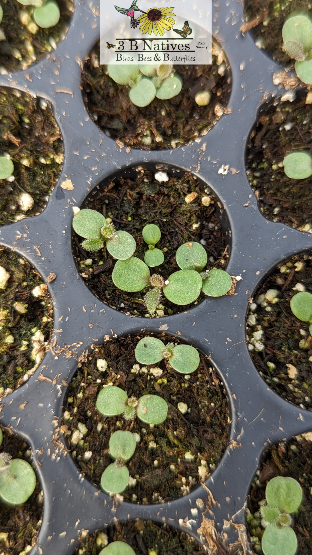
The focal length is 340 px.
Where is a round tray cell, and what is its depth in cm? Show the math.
Position in the image: (158, 443)
Edges: (71, 382), (219, 458)
Size in the image = √((219 − 71)² + (458 − 382)²) = 166 px
Physical size ≈ 4.0 cm
Depth = focal length × physical size / size in the image = 340 × 4.0 / 166 = 8.2 cm
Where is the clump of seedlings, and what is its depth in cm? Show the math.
Position in the image: (147, 81)
Edges: (109, 75), (181, 87)
Size in the image = √((181 − 109)² + (87 − 75)²) = 73 px
Physical size ≈ 1.8 cm
Depth = focal length × physical size / size in the image = 340 × 1.8 / 73 = 8.4 cm
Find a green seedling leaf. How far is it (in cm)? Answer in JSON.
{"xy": [131, 274], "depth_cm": 8.1}
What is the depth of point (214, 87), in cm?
8.7
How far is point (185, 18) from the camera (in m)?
0.083
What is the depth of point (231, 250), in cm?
8.5
